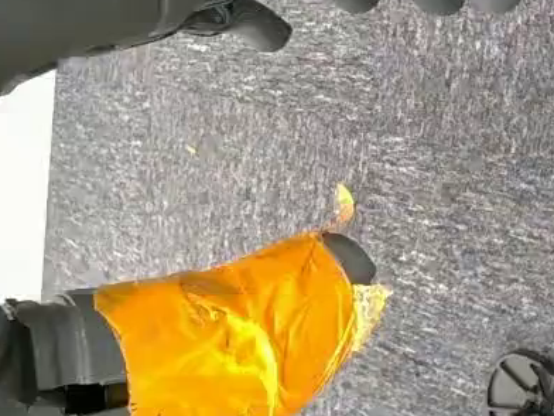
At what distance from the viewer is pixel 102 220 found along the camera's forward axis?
47.80 inches

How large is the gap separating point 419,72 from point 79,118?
773 mm

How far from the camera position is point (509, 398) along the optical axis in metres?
0.636

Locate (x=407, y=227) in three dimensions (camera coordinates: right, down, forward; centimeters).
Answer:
(15.7, 2.3, 71.8)

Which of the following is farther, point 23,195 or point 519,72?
point 23,195

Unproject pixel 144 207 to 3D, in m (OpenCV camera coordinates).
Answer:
(-0.224, -0.003, 1.112)

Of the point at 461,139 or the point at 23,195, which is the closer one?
the point at 461,139

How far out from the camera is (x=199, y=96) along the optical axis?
3.187 ft

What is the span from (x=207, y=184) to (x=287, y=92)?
0.224m

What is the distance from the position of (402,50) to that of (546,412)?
42.4 centimetres

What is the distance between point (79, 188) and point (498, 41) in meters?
0.908

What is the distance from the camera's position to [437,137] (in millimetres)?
673

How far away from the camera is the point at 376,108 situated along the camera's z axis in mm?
731

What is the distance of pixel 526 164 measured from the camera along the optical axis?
1.968 feet

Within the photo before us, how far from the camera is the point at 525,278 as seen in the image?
0.617m

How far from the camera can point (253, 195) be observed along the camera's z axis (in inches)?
35.64

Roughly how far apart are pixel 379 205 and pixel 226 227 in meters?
0.293

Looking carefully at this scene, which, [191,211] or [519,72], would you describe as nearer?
[519,72]

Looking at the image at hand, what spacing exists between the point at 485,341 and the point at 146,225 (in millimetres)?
652

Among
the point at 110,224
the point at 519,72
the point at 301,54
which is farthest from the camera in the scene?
the point at 110,224

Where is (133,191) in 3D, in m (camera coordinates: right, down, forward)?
(-0.248, -0.031, 1.131)

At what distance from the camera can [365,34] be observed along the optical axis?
73.0 cm

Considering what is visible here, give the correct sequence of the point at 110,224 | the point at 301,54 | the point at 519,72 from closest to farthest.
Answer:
the point at 519,72
the point at 301,54
the point at 110,224
